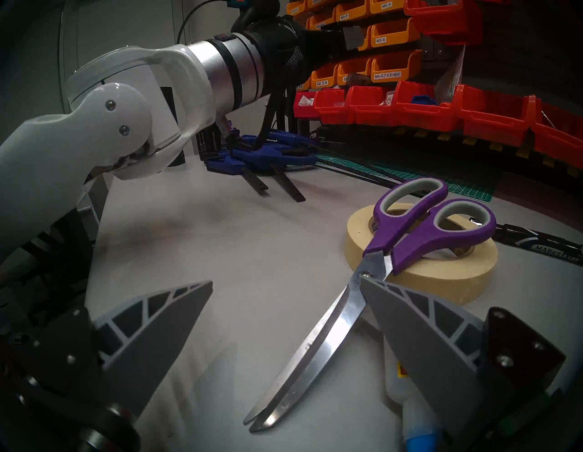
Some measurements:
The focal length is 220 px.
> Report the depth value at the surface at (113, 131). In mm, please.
~132 mm.
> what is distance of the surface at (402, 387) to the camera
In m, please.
~0.082 m.
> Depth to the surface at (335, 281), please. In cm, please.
~15.9 cm.
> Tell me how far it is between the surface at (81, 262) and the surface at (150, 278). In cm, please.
~155.1 cm.
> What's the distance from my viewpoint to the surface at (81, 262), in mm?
~1174 mm.
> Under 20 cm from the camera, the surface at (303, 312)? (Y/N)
Y.
